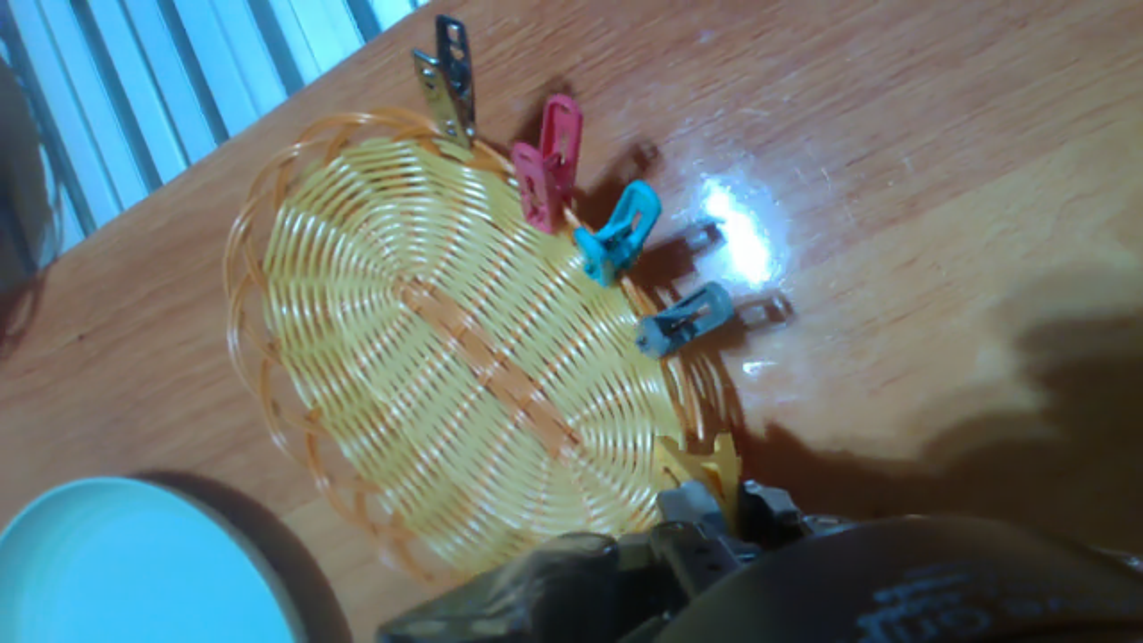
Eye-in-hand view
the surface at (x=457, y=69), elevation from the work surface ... 3 in.
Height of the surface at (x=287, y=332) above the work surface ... 1 in.
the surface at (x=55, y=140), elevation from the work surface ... 0 in.
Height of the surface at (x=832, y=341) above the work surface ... 0 in.
